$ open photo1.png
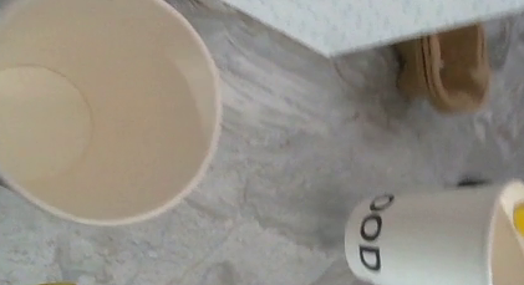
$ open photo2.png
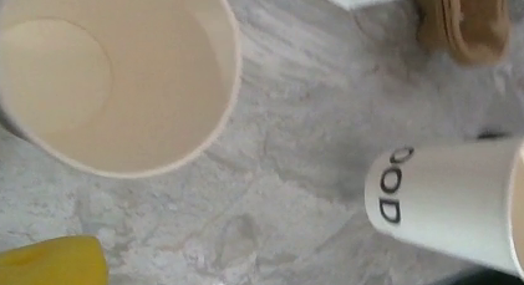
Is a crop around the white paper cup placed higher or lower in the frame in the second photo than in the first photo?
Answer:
higher
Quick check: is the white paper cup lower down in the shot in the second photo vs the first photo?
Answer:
no
